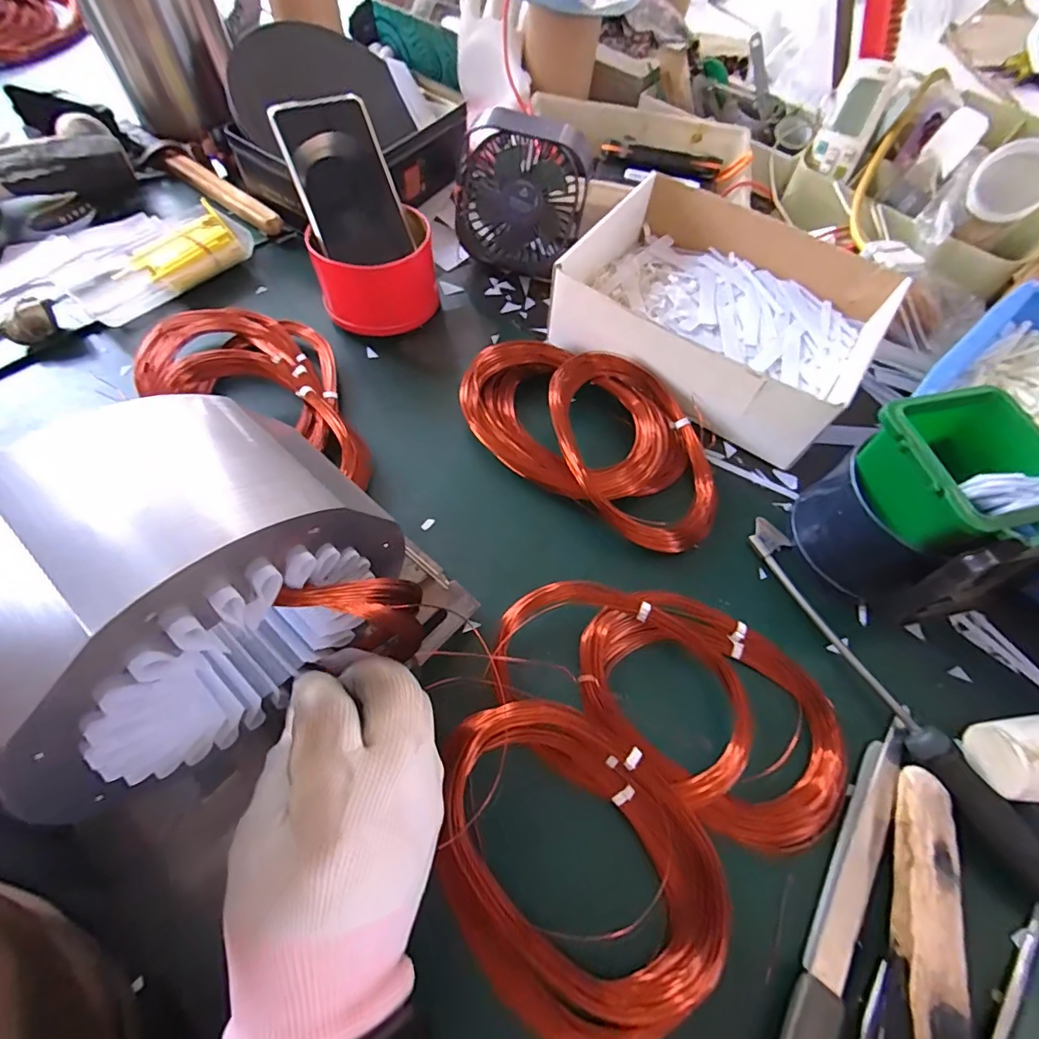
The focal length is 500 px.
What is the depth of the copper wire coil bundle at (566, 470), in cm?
40.1
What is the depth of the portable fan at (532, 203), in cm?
47.3
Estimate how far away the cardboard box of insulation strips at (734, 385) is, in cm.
43.9
